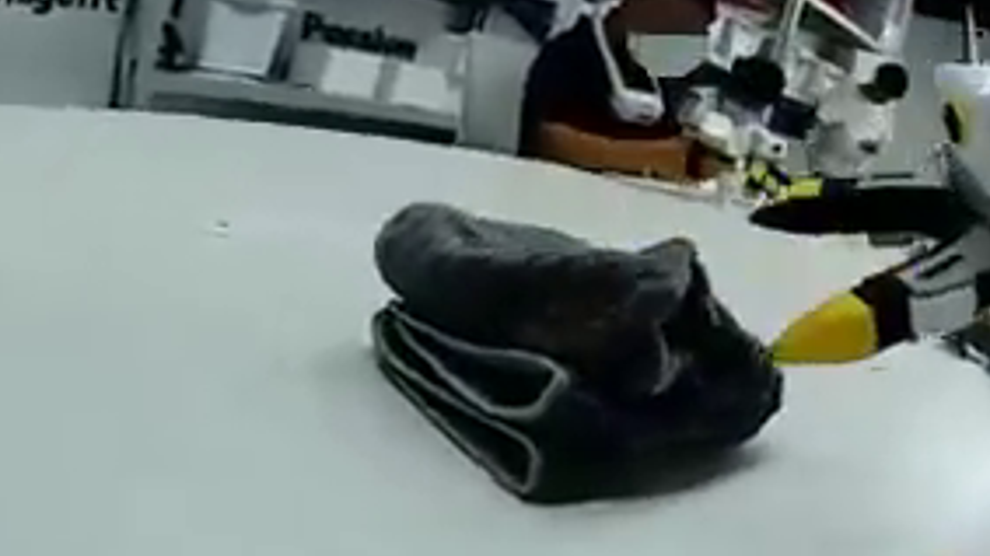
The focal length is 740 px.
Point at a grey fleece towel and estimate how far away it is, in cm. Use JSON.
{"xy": [578, 365], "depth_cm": 31.7}
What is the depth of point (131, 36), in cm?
214.8
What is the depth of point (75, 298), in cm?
35.6
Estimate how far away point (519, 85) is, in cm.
190.4
